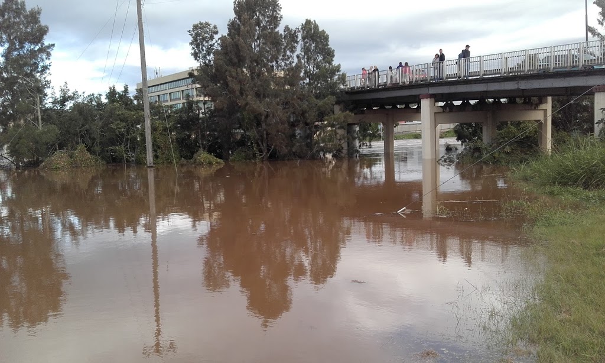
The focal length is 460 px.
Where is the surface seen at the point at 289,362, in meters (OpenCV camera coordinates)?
(-0.12, 1.65, 4.22)

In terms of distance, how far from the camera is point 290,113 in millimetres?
30078

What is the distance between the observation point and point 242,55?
27.9 metres

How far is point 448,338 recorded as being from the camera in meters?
4.52

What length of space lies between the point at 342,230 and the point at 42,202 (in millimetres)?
10776

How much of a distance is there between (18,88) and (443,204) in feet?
95.5

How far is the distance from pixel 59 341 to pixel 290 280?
2.93m

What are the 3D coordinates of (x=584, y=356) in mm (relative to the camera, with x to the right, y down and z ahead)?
(2280, 1414, 3748)

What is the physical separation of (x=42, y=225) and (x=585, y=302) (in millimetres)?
11117

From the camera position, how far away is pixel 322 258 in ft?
24.7

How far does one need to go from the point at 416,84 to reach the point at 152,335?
2118cm

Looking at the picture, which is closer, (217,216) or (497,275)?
(497,275)

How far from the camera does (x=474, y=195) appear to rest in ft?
43.0

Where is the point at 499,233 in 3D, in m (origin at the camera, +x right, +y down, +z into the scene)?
(3.62, 0.96, 8.49)

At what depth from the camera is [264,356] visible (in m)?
4.35

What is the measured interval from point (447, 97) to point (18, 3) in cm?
2753

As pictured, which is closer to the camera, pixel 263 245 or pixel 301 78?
pixel 263 245

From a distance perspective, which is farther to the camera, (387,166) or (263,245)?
(387,166)

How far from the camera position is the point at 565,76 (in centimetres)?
1841

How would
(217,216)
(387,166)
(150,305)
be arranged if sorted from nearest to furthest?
(150,305), (217,216), (387,166)

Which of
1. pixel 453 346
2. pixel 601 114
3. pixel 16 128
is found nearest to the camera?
pixel 453 346

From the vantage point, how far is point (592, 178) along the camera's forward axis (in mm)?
11578

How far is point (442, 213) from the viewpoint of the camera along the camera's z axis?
1072 cm
